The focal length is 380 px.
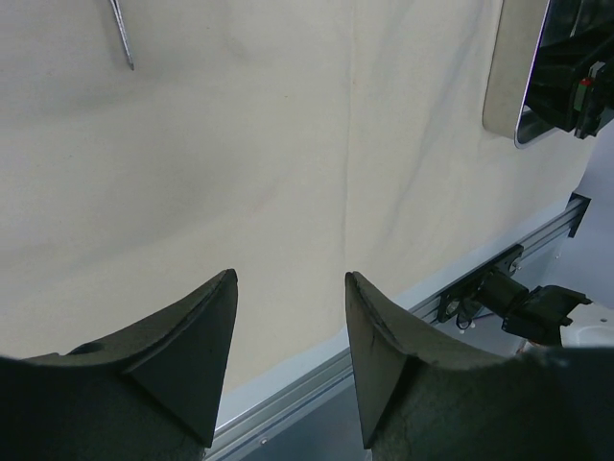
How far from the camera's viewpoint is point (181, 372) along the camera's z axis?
84mm

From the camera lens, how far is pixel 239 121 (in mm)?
252

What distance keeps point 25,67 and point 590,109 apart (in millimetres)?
416

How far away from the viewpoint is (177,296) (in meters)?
0.292

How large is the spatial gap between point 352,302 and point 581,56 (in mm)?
351

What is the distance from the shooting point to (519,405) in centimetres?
3.6

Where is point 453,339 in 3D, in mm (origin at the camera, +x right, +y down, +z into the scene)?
(33, 23, 83)

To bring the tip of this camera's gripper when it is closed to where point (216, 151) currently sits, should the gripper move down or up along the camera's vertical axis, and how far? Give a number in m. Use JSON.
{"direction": "up", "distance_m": 0.073}

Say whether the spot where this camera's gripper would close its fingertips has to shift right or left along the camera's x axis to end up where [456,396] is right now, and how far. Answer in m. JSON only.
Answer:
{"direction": "right", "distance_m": 0.024}

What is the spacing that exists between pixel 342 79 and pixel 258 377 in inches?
12.13

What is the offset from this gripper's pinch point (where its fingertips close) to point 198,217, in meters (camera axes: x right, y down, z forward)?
(-0.071, -0.030, 0.120)

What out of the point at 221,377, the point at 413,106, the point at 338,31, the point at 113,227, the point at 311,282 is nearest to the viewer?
the point at 221,377

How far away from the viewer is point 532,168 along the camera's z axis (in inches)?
20.87

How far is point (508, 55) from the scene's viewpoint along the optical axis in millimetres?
354

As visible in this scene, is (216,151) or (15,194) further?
(216,151)

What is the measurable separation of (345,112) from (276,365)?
0.893ft

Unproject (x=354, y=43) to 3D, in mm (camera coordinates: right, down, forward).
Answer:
(36, -138, 272)

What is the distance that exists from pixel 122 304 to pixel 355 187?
0.214 m

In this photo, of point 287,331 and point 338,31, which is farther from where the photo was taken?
point 287,331

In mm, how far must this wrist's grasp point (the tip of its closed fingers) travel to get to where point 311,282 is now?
228

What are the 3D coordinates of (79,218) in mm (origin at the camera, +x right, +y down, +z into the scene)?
(-136, -10, 225)

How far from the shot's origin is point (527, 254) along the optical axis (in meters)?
0.690

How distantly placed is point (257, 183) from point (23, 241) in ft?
0.492

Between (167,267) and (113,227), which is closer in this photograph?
(113,227)

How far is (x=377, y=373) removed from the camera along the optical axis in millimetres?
85

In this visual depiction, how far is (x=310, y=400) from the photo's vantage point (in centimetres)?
49.6

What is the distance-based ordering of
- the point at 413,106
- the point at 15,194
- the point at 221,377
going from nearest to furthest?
the point at 221,377
the point at 15,194
the point at 413,106
